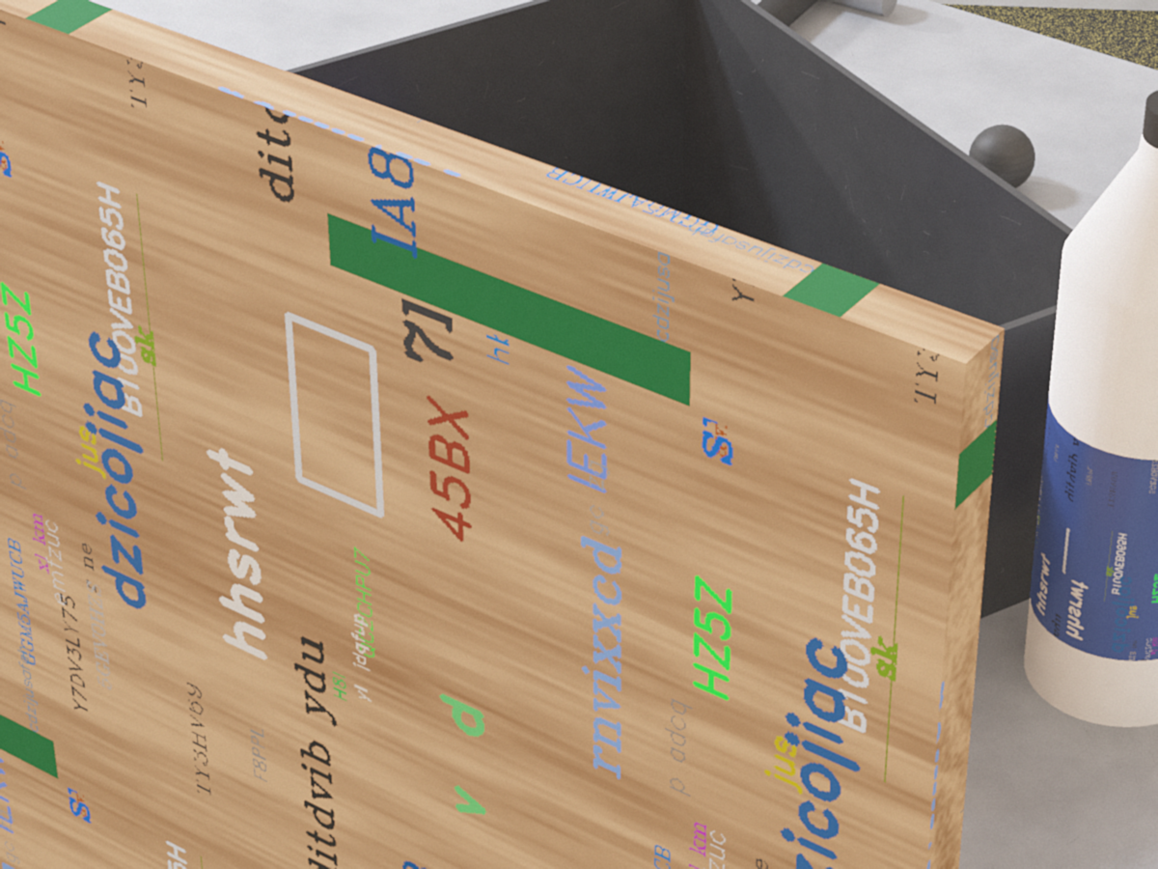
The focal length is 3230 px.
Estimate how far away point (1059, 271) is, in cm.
158.3
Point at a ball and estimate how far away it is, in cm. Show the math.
Pixel: (1005, 153)
Endpoints: (980, 132), (1032, 169)
Span in the image = √((1032 − 980)² + (169 − 132)²) = 64 px
Physical span ≈ 3.8 cm
Depth = focal length × physical span ÷ span in the image = 3230 × 3.8 ÷ 64 = 191.8 cm
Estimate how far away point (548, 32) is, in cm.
178.0
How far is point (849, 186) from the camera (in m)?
1.73
